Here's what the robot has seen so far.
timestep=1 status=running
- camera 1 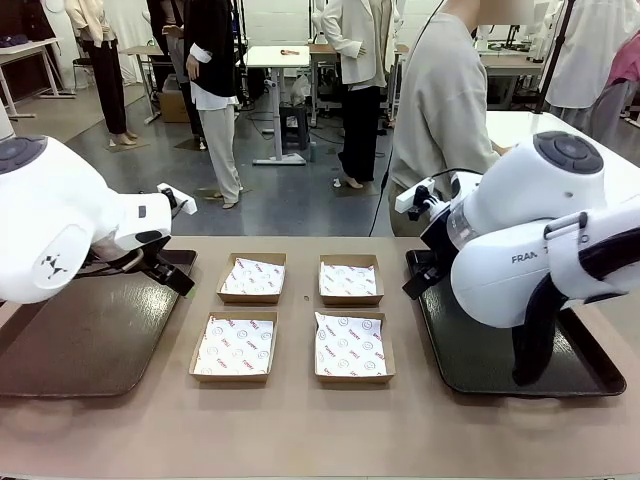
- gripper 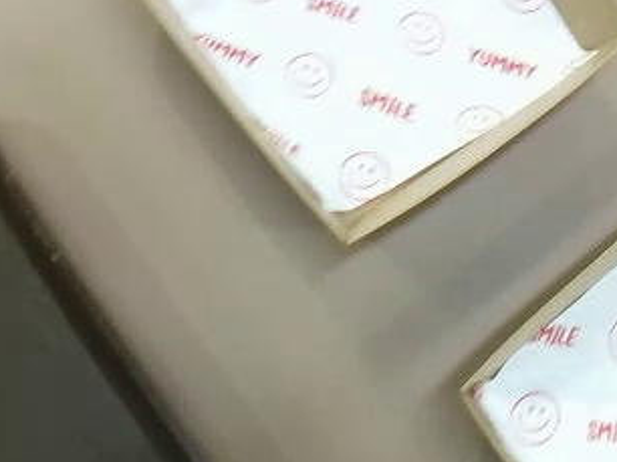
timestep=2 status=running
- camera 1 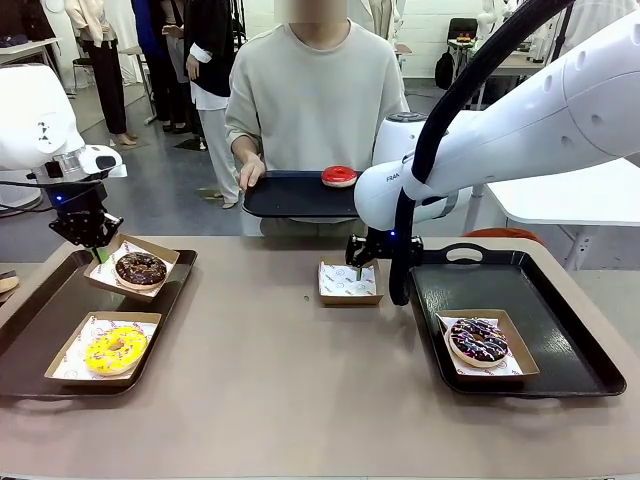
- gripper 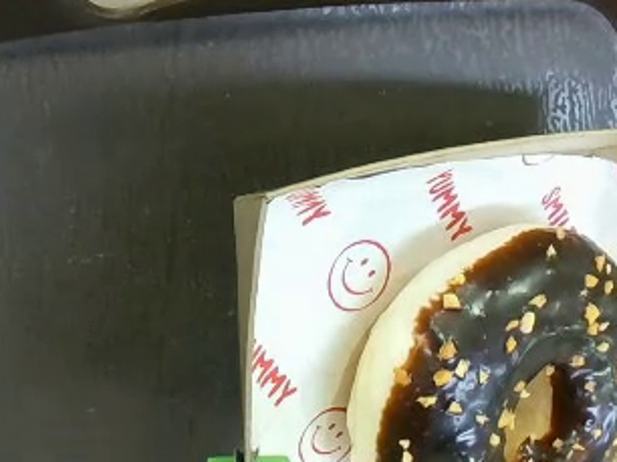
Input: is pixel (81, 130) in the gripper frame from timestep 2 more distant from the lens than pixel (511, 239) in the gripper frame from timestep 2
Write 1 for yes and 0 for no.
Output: 1
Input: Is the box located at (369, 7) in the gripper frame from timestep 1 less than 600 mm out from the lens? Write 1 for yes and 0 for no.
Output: 1
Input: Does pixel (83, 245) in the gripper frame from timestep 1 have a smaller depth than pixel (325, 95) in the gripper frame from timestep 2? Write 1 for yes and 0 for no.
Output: 0
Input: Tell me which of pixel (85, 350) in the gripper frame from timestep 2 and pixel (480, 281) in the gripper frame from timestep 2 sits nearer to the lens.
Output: pixel (480, 281) in the gripper frame from timestep 2
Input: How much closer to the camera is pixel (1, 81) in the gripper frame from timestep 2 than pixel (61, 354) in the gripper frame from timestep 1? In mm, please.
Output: 43 mm
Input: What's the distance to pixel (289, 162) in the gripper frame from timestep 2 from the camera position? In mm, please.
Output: 222 mm
